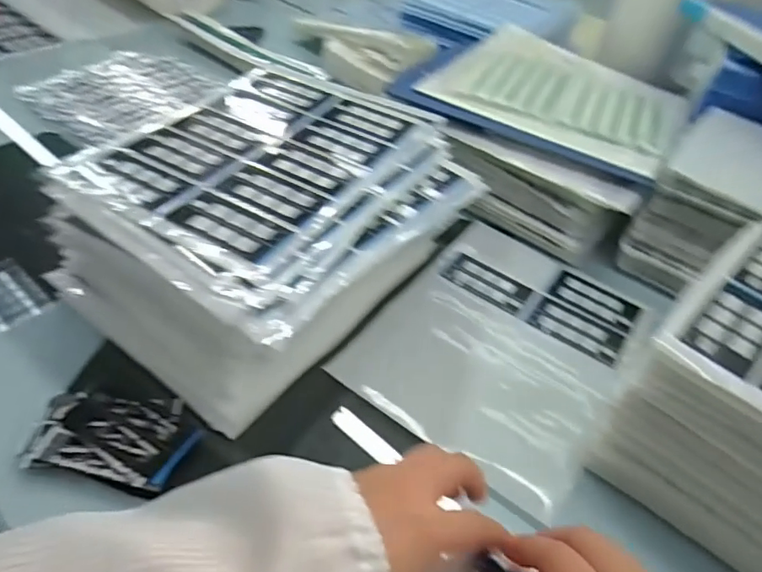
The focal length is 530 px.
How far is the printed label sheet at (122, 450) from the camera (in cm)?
37.6
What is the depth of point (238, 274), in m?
0.43
